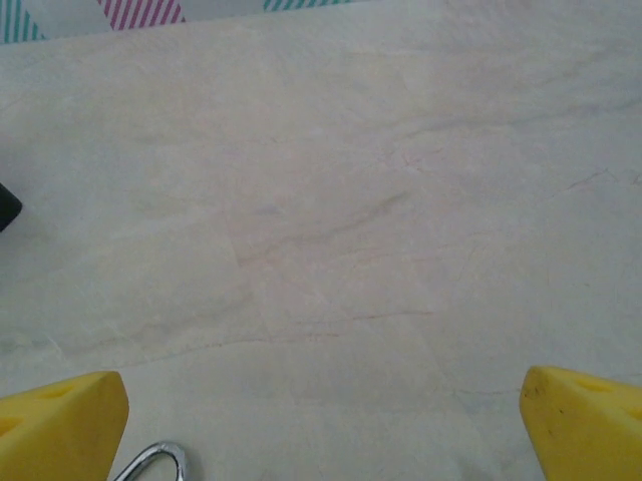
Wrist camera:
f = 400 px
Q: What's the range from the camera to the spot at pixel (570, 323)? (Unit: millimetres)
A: Approximately 157 millimetres.
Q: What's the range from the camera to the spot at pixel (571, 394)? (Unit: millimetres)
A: Approximately 76 millimetres.
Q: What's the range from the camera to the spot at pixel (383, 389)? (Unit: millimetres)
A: Approximately 152 millimetres.
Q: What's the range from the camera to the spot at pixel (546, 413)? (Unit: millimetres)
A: Approximately 84 millimetres.
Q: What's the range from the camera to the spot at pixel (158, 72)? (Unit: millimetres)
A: Approximately 337 millimetres.
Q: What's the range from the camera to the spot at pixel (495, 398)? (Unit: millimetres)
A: Approximately 144 millimetres.
